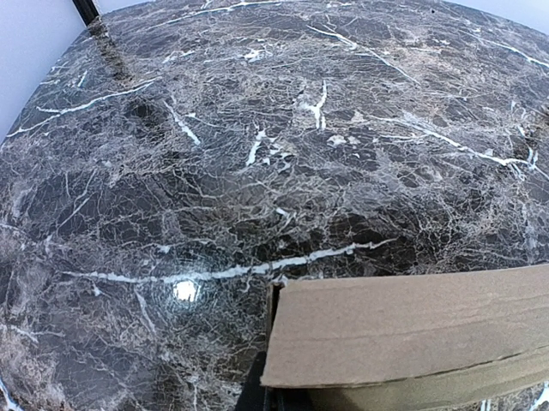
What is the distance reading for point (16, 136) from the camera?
0.323 meters

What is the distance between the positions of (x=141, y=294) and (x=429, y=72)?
0.368m

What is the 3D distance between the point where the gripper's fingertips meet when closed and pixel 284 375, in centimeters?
2.6

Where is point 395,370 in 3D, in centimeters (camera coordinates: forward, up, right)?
(6.8, -4.6, 3.6)

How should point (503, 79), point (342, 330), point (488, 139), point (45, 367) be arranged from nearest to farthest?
1. point (342, 330)
2. point (45, 367)
3. point (488, 139)
4. point (503, 79)

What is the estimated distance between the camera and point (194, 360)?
7.00 inches

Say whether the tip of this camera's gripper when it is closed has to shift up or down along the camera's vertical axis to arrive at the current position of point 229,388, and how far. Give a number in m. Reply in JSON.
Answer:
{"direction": "down", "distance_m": 0.066}

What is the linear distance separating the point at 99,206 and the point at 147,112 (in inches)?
4.58

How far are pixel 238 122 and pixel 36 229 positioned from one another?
23.9cm

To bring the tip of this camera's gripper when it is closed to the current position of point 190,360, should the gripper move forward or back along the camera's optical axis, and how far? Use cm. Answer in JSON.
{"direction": "forward", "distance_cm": 8.6}

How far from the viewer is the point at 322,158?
23.9 cm

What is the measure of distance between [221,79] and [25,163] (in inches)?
10.98

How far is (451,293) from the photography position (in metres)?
0.098

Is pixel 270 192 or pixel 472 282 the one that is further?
pixel 270 192

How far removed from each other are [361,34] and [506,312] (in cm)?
35.7

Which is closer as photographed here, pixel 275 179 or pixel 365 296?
pixel 365 296

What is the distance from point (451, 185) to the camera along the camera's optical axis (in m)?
0.215

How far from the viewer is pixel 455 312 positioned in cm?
8.7

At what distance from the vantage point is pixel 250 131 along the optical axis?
261 millimetres

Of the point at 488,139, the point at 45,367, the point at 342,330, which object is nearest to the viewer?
the point at 342,330

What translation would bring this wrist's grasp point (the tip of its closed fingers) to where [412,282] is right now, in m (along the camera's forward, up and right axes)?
(0.015, 0.023, 0.057)

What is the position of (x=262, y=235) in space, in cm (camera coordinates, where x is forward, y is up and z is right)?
(21.5, -2.1, -0.4)

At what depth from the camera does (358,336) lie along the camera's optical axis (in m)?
0.082

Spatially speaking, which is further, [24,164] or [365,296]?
[24,164]

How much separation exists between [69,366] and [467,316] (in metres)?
0.268

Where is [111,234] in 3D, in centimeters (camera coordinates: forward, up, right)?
(22.9, -2.4, -13.4)

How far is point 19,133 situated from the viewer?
32.6cm
